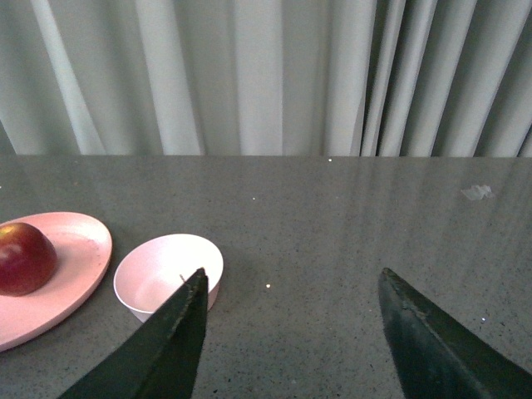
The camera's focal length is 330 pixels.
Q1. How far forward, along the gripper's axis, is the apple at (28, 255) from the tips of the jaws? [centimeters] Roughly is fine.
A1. 22cm

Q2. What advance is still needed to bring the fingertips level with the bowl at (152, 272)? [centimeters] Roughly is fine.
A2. 24cm

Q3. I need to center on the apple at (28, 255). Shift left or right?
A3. left

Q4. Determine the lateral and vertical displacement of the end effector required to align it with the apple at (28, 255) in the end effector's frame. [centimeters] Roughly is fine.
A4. left 28cm, down 17cm

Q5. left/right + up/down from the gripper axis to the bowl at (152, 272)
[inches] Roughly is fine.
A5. left 6in, down 8in

